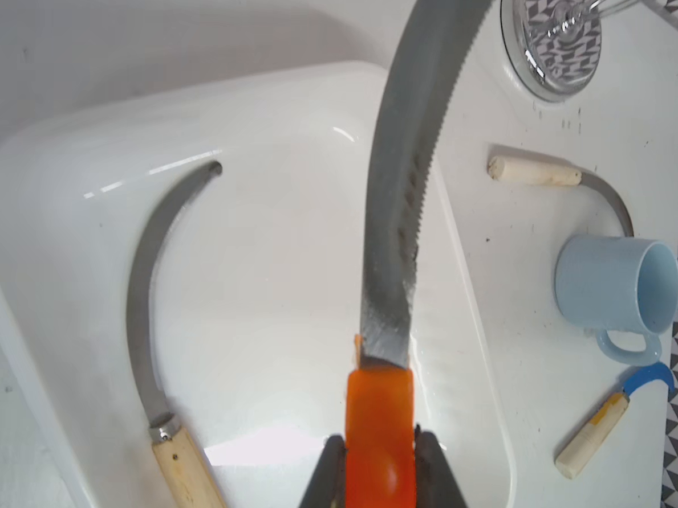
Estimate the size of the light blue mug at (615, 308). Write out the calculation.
Real span ≈ 13.4 cm
Endpoints: (613, 359), (620, 238)
Span in pixels = √((620 - 613)² + (359 - 238)²) = 121 px
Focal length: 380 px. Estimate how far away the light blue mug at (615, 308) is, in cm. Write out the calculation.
Depth = focal length · real span / span in pixels = 380 · 13.4 / 121 = 42.1 cm
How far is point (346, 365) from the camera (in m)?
0.316
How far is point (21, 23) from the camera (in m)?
0.221
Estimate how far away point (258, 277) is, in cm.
28.3
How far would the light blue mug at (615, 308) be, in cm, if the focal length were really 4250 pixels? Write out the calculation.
Depth = focal length · real span / span in pixels = 4250 · 13.4 / 121 = 470.7 cm
